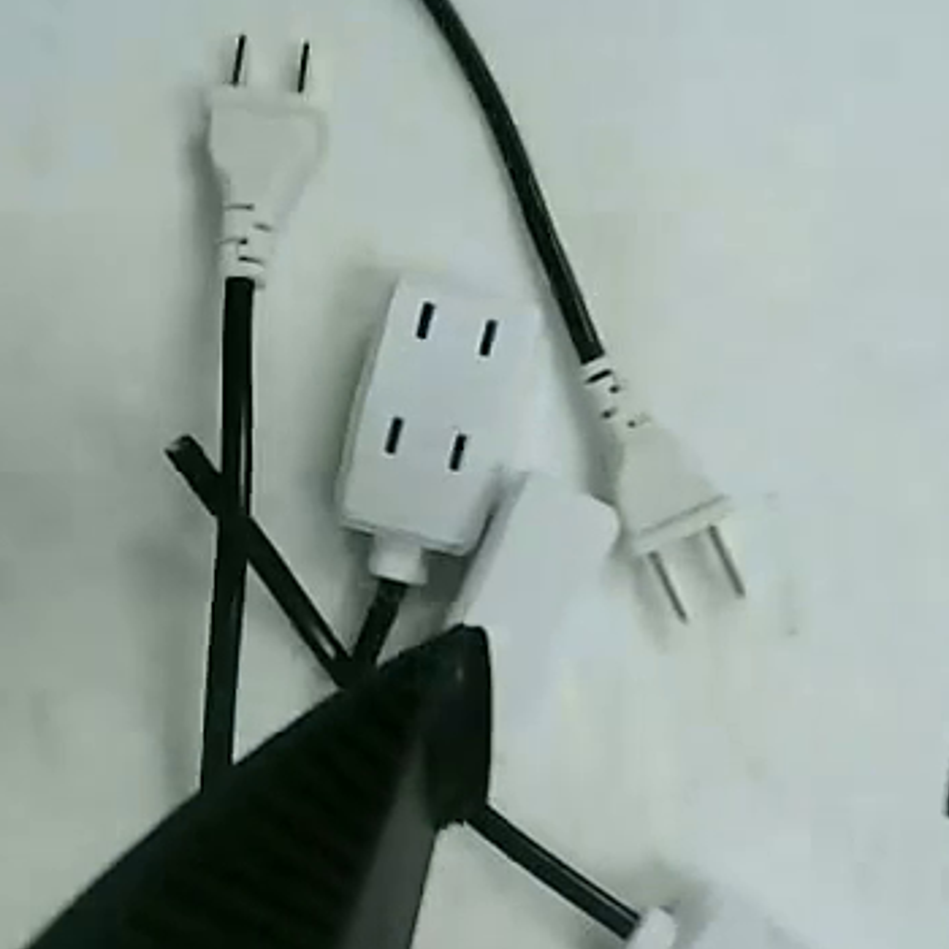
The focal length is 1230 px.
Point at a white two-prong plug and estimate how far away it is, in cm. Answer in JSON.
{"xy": [668, 502], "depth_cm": 23.2}
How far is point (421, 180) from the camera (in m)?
0.24
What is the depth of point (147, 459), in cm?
24.1
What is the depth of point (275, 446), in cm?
24.1
